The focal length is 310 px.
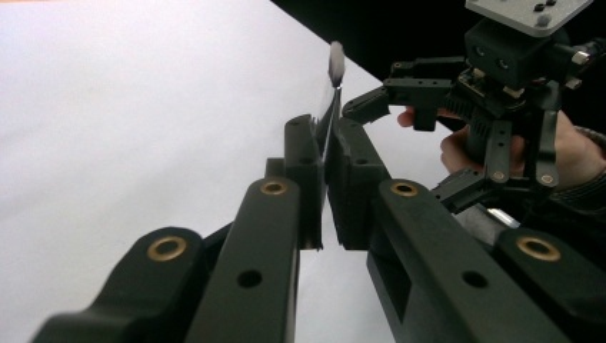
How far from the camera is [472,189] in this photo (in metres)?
0.175

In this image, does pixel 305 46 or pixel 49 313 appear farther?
pixel 305 46

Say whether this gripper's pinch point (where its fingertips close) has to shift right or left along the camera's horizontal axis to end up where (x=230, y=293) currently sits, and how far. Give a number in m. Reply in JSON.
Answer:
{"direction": "left", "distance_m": 0.017}

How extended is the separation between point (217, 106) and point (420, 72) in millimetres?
202

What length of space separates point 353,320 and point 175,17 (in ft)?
1.360

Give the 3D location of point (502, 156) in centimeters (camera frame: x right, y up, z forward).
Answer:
(11.6, 0.9, 17.9)

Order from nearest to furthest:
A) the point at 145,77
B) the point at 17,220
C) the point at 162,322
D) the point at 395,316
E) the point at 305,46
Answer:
1. the point at 162,322
2. the point at 395,316
3. the point at 17,220
4. the point at 145,77
5. the point at 305,46

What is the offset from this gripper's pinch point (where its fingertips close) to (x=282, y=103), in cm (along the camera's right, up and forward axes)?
(-3.0, 7.8, 26.9)

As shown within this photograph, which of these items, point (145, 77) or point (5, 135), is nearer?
point (5, 135)

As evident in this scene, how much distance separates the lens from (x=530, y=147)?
18.5cm

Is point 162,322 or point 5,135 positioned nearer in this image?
point 162,322

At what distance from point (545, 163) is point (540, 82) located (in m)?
0.061

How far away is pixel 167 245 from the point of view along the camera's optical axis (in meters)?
0.064

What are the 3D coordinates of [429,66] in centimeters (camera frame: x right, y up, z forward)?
(10.0, 8.3, 24.5)

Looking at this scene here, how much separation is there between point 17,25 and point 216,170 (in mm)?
236

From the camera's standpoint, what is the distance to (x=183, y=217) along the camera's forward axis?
9.13 inches

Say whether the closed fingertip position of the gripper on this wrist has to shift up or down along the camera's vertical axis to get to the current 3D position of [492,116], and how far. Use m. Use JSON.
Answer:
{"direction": "up", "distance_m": 0.031}

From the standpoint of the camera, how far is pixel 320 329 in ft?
0.715

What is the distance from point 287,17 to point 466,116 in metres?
0.440

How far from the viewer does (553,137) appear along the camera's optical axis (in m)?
0.175

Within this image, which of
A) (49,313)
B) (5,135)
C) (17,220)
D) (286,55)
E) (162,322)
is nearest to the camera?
(162,322)

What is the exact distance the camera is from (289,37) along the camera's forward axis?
0.506 metres

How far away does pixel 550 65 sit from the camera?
0.573 ft

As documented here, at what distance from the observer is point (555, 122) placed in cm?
18.0

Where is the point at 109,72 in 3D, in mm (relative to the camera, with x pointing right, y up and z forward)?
(-188, 96, 298)

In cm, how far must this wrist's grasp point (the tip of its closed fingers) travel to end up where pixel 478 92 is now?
15.5

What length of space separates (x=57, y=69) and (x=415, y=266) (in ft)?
1.123
